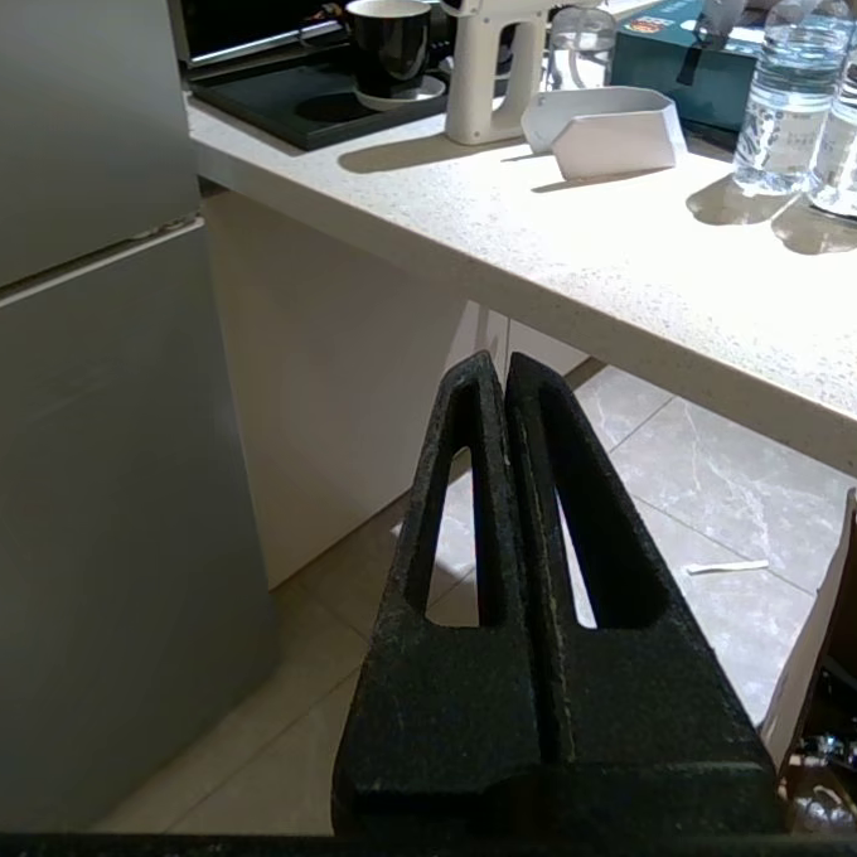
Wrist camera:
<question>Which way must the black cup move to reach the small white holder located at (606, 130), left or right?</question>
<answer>right</answer>
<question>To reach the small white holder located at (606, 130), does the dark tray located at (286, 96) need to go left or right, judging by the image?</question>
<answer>right</answer>
